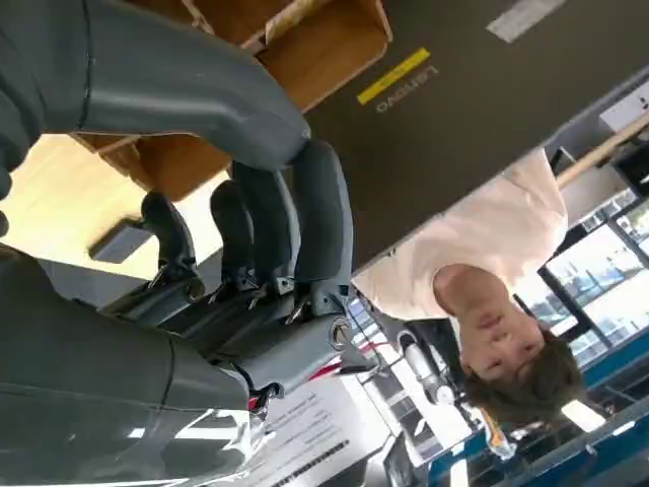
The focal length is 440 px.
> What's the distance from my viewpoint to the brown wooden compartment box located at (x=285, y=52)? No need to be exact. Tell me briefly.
319 millimetres from the camera.
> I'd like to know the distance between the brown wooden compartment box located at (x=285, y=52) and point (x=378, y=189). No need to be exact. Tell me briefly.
Around 124 millimetres.
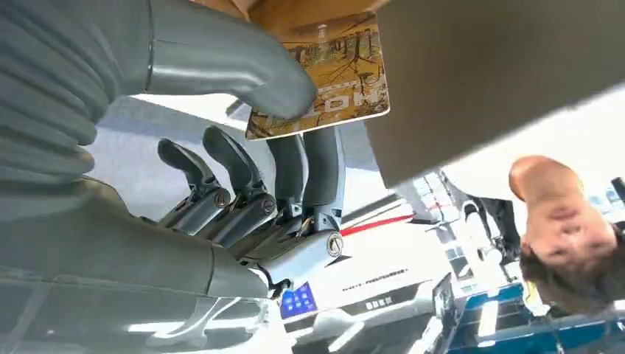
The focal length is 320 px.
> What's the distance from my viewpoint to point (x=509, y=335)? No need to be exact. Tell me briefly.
3648 millimetres from the camera.
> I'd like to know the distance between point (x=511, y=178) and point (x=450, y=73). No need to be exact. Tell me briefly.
Around 630 millimetres.
